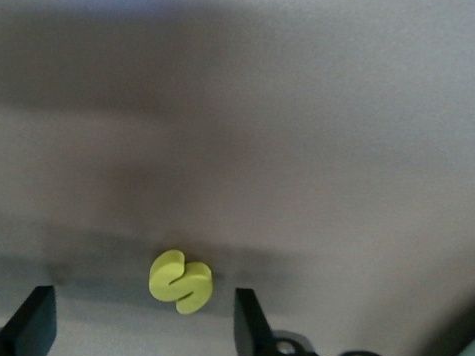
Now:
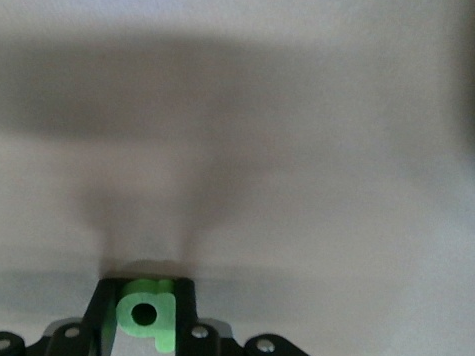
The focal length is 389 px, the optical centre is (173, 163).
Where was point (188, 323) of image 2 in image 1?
on the gripper
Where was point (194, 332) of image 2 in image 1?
on the gripper
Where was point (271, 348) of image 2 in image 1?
on the gripper
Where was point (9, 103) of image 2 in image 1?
out of view
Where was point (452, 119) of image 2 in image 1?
out of view
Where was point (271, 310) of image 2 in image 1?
out of view
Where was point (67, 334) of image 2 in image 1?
on the gripper
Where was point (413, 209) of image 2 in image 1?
out of view
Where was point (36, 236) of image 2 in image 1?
out of view
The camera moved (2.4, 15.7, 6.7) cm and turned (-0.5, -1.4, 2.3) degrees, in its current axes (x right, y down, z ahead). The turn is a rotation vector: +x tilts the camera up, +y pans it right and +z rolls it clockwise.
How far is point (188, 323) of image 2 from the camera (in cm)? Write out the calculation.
Same point in image 1: it moves with the camera, so can't triangulate
Depth by eye ~ 12.3 cm
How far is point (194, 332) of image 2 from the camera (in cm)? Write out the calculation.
Same point in image 1: it moves with the camera, so can't triangulate
Depth by eye ~ 11.6 cm
